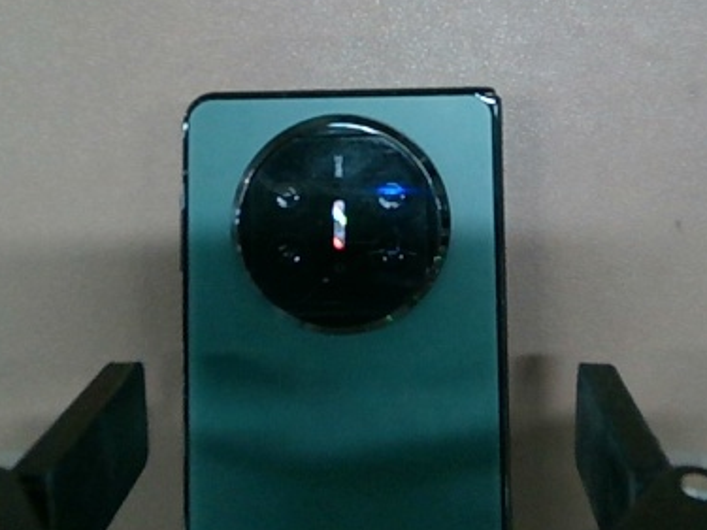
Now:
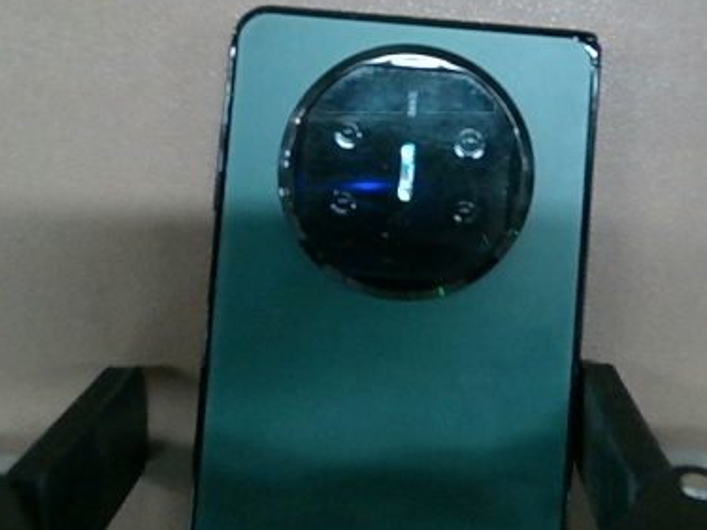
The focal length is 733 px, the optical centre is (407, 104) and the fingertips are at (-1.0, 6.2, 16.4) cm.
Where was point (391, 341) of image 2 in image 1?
[341, 369]
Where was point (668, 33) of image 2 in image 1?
[564, 77]
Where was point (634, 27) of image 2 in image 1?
[533, 75]
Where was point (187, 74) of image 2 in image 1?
[150, 155]
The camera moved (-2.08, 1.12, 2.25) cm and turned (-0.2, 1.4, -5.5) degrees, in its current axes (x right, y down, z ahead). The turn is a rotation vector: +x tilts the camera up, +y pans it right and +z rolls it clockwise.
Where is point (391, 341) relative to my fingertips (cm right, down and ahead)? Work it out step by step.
Same point in image 1: (341, 369)
Lens distortion: small
With the camera's turn undone = (341, 369) rotated by (0.2, -1.4, 5.5) degrees = (298, 358)
Shift in x = 298 − 391 = -93 px
Pixels from centre = 298 − 407 = -109 px
Depth = (focal length × move right − pixels from centre × move ahead) / shift = (733 × (-2.08) − (-109) × 2.25) / (-93) = (-1524.64 − (-245.25)) / (-93) = -1279.39 / (-93) = 13.8 cm
Right of the camera = (x − centre x) × depth / focal length = (391 − 407) × 13.8 / 733 = -0.3 cm
Down from the camera = (y − centre y) × depth / focal length = (341 − 104) × 13.8 / 733 = 4.5 cm
From the fingertips = (right, down, depth) − fingertips = (-0.3, 4.5, 13.8) − (-1.0, 6.2, 16.4) = (0.7, -1.7, -2.6) cm
Between the fingers? no
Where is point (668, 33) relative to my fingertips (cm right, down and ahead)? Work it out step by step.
Same point in image 1: (564, 77)
Lens distortion: small
With the camera's turn undone = (564, 77) rotated by (0.2, -1.4, 5.5) degrees = (547, 89)
Shift in x = 547 − 668 = -121 px
Pixels from centre = 547 − 407 = 140 px
Depth = (focal length × move right − pixels from centre × move ahead) / shift = (733 × (-2.08) − 140 × 2.25) / (-121) = (-1524.64 − 315) / (-121) = -1839.64 / (-121) = 15.2 cm
Right of the camera = (x − centre x) × depth / focal length = (668 − 407) × 15.2 / 733 = 5.4 cm
Down from the camera = (y − centre y) × depth / focal length = (33 − 104) × 15.2 / 733 = -1.5 cm
From the fingertips = (right, down, depth) − fingertips = (5.4, -1.5, 15.2) − (-1.0, 6.2, 16.4) = (6.4, -7.7, -1.2) cm
Between the fingers? no
